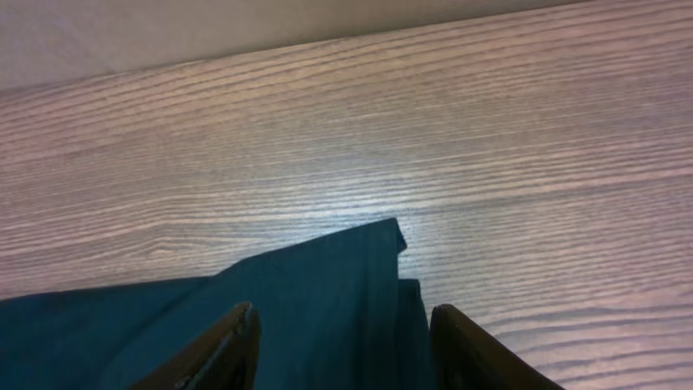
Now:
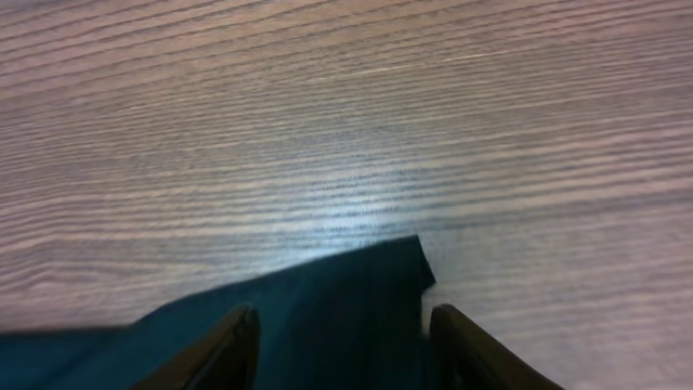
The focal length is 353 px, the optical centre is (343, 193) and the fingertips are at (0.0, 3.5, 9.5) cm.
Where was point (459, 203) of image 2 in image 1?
[423, 199]
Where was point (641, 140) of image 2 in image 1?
[538, 160]
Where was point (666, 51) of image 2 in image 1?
[554, 104]
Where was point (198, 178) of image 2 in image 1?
[257, 184]
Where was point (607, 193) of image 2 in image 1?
[515, 192]
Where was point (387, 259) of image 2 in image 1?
[374, 234]
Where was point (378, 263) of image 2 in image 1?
[369, 236]
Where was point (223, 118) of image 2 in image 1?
[272, 145]
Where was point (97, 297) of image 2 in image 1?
[194, 259]
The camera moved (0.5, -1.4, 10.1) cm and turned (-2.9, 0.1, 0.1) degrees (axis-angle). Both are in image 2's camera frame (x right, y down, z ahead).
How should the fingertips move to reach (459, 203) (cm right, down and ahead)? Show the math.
Match in image 1: (423, 199)
Lens distortion: small
Without the rotation = (423, 199) rotated by (2.9, -0.1, -0.1) degrees = (422, 181)
Disparity in x = 422 - 459 = -37 px
Pixels from centre = 422 - 343 = 79 px
Depth = (focal length * move right - pixels from centre * move ahead) / disparity = (353 * 0.5 - 79 * 10.1) / (-37) = (176.5 - 797.9) / (-37) = -621.4 / (-37) = 16.8 cm
Right of the camera = (x - centre x) * depth / focal length = (459 - 343) * 16.8 / 353 = 5.5 cm
Down from the camera = (y - centre y) * depth / focal length = (203 - 193) * 16.8 / 353 = 0.5 cm
From the fingertips = (right, down, depth) - fingertips = (5.5, 0.5, 16.8) - (0.0, 3.5, 9.5) = (5.5, -3.0, 7.3) cm
Between the fingers? no
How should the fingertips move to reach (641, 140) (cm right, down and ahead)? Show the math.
Match in image 1: (538, 160)
Lens distortion: small
Without the rotation = (538, 160) rotated by (2.9, -0.1, -0.1) degrees = (538, 142)
Disparity in x = 538 - 641 = -103 px
Pixels from centre = 538 - 343 = 195 px
Depth = (focal length * move right - pixels from centre * move ahead) / disparity = (353 * 0.5 - 195 * 10.1) / (-103) = (176.5 - 1969.5) / (-103) = -1793 / (-103) = 17.4 cm
Right of the camera ≈ 14.9 cm
Down from the camera ≈ -2.7 cm
From the fingertips = (right, down, depth) - fingertips = (14.9, -2.7, 17.4) - (0.0, 3.5, 9.5) = (14.9, -6.2, 7.9) cm
Between the fingers? no
